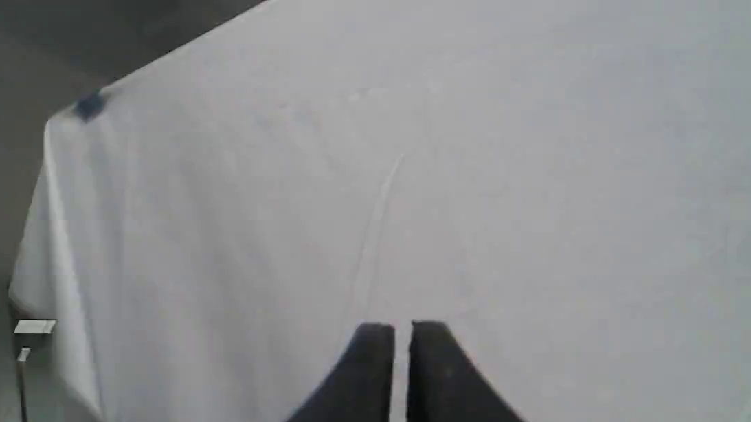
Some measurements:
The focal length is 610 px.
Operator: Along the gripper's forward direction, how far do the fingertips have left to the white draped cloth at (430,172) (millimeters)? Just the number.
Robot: 382
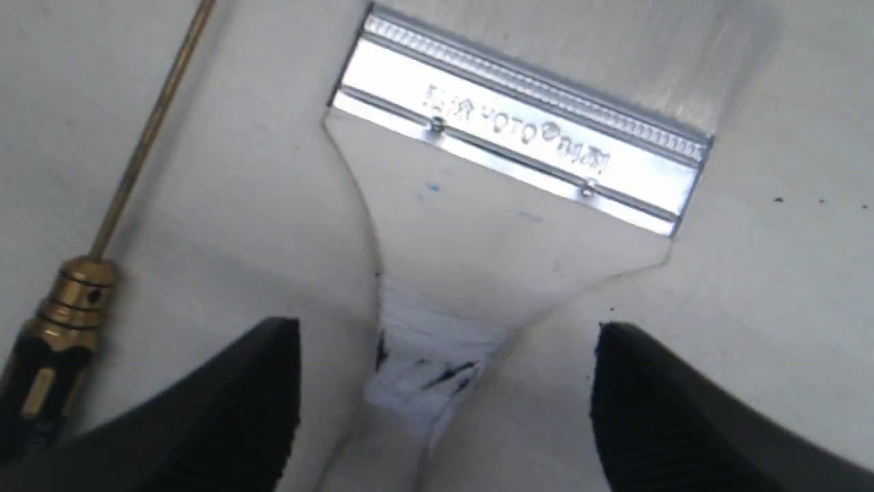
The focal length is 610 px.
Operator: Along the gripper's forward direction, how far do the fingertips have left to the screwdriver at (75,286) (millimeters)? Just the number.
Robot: 30
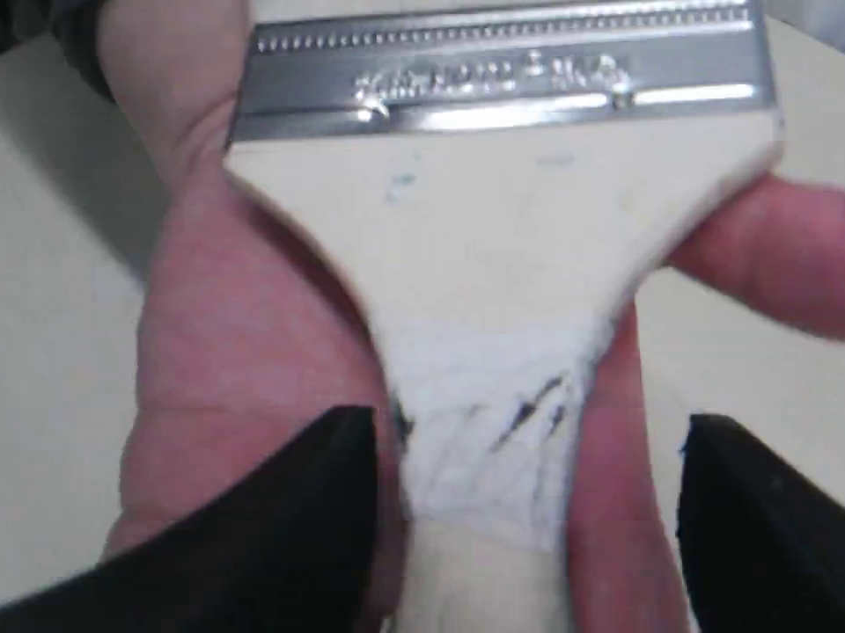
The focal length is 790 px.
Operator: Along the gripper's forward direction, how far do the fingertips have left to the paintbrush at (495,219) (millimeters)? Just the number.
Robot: 10
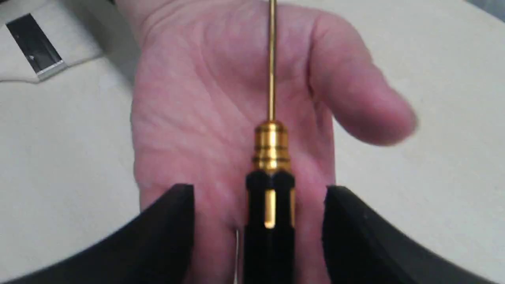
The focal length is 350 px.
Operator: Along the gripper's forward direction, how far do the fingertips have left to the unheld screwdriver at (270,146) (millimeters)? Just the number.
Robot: 7
